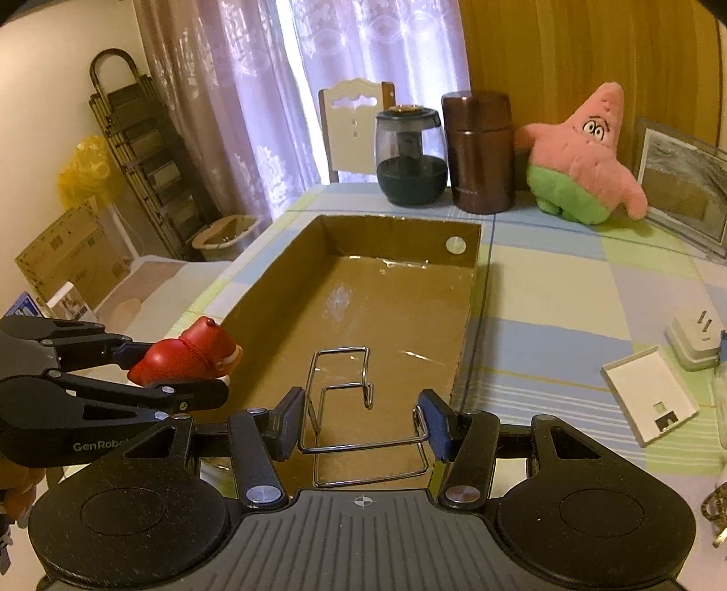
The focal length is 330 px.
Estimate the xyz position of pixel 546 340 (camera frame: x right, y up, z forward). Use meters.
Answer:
(0.180, -0.026, 0.297)

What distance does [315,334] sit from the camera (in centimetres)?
35.7

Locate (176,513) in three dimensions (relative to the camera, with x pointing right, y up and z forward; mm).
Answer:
(-33, -35, 46)

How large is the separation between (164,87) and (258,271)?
196.2 cm

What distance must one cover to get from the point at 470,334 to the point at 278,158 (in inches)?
62.95

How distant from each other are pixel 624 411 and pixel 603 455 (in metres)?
0.234

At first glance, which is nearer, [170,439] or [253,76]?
[170,439]

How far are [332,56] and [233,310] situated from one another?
1390mm

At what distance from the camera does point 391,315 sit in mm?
362

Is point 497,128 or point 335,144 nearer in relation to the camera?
point 497,128

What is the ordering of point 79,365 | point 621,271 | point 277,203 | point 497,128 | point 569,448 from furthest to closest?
point 277,203, point 497,128, point 621,271, point 79,365, point 569,448

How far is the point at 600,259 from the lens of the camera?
368 millimetres

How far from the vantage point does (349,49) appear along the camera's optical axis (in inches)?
43.66

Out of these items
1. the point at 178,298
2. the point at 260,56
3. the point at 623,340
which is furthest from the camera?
the point at 260,56

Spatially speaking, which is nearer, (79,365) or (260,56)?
(79,365)

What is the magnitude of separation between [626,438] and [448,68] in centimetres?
136.8

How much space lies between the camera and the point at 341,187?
663 mm

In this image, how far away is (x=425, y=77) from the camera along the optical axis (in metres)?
1.130

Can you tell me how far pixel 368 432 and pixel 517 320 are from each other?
7.42 inches

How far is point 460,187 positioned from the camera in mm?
498

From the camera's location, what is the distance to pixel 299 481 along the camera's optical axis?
0.789 ft

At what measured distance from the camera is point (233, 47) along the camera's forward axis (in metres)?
1.193

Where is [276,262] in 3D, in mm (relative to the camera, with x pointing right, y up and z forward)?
(-93, 56, 362)
